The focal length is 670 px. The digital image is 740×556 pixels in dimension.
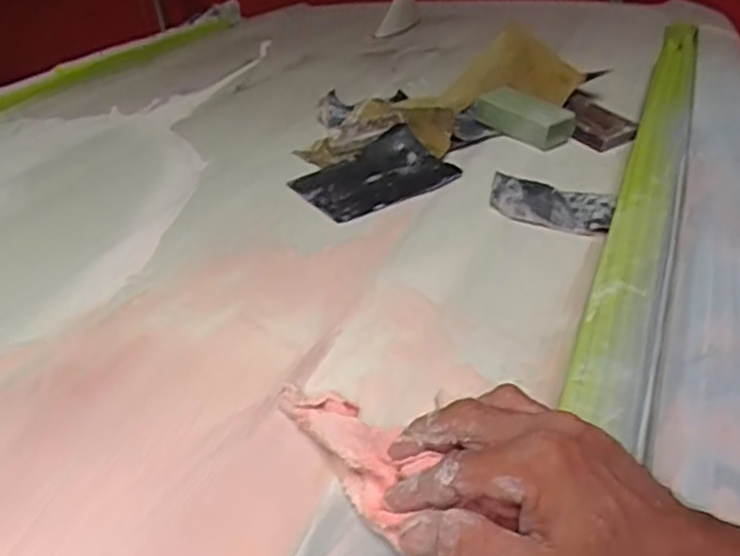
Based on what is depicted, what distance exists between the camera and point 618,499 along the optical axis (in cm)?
27.8

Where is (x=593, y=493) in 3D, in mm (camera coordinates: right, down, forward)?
(93, 90, 277)

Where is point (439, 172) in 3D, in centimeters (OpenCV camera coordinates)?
(6.8, -10.3, 65.0)

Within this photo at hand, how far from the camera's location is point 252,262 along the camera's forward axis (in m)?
0.566

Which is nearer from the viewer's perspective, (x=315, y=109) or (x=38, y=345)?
(x=38, y=345)

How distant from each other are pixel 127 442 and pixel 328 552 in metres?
0.151

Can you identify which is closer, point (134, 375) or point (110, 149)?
point (134, 375)

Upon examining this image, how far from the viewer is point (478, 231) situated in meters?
0.577

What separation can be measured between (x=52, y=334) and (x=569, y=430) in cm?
37.8

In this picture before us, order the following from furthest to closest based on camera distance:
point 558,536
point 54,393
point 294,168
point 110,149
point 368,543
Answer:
point 110,149, point 294,168, point 54,393, point 368,543, point 558,536

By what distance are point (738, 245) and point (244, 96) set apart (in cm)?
65.2

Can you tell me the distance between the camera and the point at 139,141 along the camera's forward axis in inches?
32.33

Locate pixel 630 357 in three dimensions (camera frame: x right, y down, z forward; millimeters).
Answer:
(166, 51, 424)

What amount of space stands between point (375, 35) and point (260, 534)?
976 millimetres

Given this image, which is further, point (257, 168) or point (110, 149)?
point (110, 149)

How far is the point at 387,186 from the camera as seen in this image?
642 millimetres

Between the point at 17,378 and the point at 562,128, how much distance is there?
551mm

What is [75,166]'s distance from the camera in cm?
77.8

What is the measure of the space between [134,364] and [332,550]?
20.9 centimetres

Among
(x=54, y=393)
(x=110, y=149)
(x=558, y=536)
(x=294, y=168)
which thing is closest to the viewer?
(x=558, y=536)

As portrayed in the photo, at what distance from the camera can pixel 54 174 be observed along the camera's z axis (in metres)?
0.770

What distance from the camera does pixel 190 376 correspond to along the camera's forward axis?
0.450 metres

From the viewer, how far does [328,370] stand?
1.407 ft
